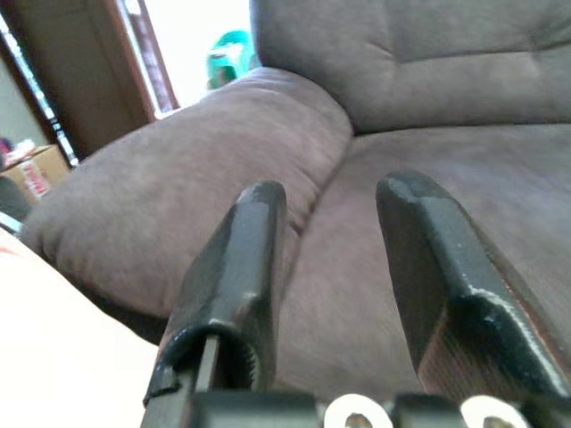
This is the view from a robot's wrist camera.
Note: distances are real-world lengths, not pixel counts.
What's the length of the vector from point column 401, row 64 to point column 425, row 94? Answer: Estimated: 7.0 cm.
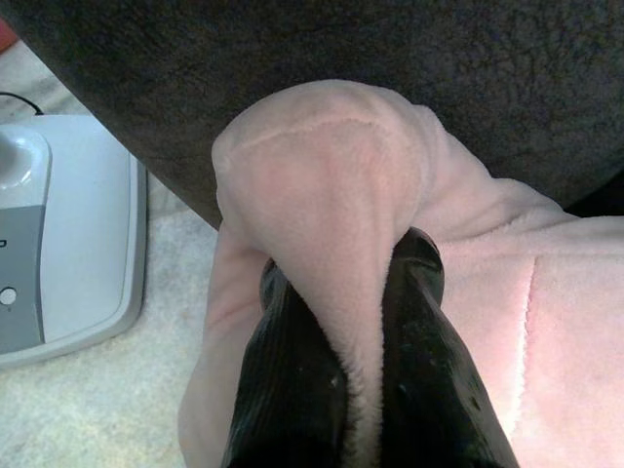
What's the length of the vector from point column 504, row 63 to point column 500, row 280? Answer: Estimated: 5.7 cm.
